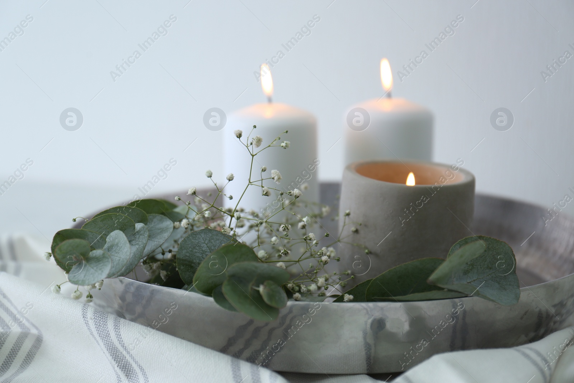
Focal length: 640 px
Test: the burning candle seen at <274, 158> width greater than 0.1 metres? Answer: no
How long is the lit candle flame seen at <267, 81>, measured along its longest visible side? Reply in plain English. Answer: Best guess, 0.032 metres.
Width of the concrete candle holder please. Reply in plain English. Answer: That'd be about 0.092 metres.
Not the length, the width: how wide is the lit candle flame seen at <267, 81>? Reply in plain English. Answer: Around 0.010 metres across.
